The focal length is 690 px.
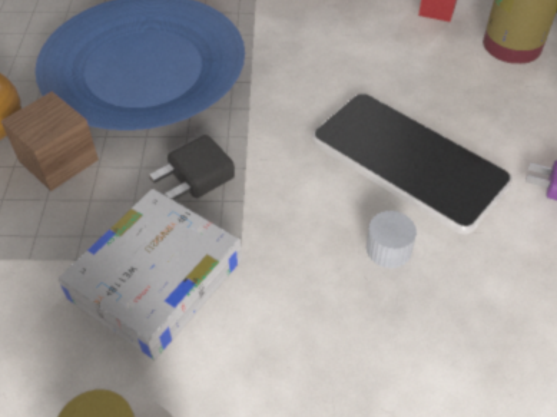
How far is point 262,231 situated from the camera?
0.48 metres

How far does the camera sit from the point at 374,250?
45.8cm

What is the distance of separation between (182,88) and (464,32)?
0.851 ft

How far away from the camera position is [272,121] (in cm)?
55.1

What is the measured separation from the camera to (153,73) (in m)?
0.58

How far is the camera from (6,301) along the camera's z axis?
0.45 m

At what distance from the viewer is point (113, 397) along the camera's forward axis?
26.8cm

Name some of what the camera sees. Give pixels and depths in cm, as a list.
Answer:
- plug [196,168]: 49.2 cm
- box [152,271]: 43.2 cm
- block [50,141]: 47.9 cm

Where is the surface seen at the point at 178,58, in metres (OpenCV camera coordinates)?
(-0.086, -0.130, 0.592)

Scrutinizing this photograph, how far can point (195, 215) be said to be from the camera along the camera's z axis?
0.46 metres

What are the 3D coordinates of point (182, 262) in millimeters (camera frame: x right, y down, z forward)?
(-60, 34, 436)

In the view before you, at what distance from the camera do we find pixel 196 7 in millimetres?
617
